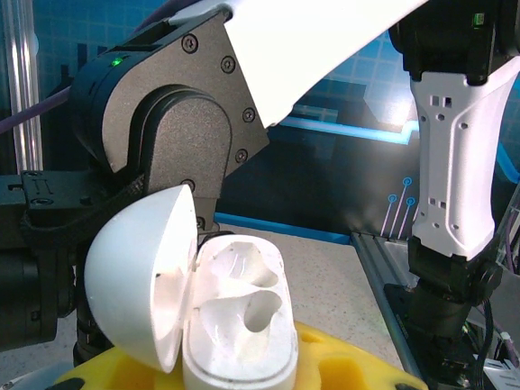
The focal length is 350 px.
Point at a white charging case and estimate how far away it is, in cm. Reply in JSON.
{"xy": [238, 333], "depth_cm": 6.0}
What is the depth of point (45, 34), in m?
0.698
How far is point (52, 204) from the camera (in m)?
0.130
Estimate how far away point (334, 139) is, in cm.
68.9
